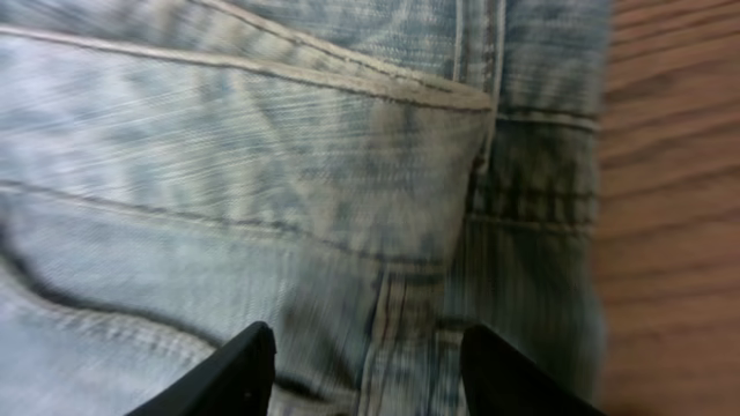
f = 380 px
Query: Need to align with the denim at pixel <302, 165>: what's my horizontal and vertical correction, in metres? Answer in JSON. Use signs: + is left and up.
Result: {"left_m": 0.020, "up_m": 0.034}
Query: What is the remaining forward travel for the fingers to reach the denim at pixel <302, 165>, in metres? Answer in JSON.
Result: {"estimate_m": 0.040}
